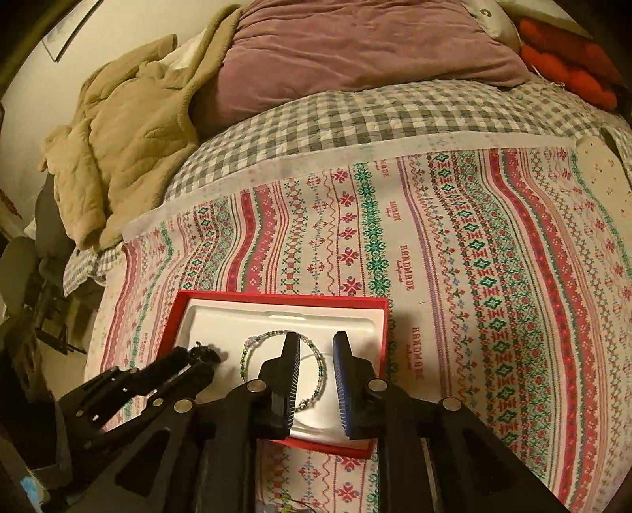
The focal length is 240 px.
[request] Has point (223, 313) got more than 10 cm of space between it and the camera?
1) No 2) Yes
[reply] 2
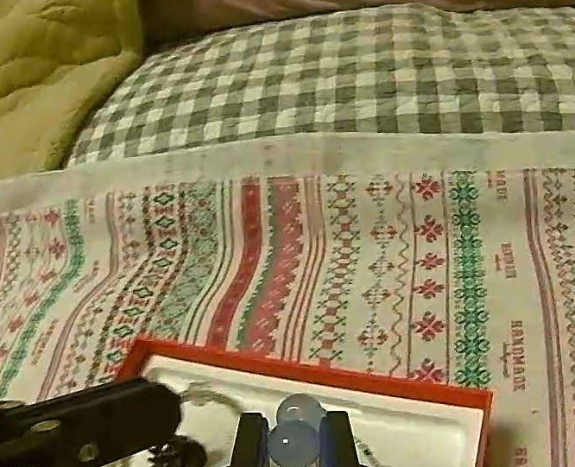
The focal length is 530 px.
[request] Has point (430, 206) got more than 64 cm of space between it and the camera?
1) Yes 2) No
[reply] 2
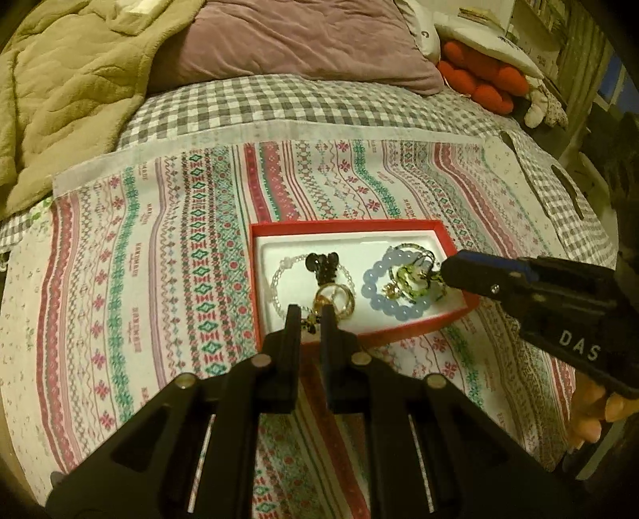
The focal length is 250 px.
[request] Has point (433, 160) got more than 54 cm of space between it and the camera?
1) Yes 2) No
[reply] 2
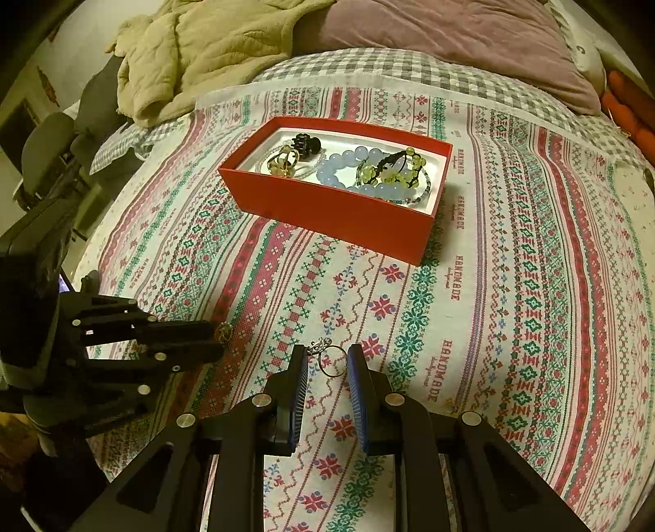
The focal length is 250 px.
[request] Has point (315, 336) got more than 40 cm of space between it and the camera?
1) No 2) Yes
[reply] 1
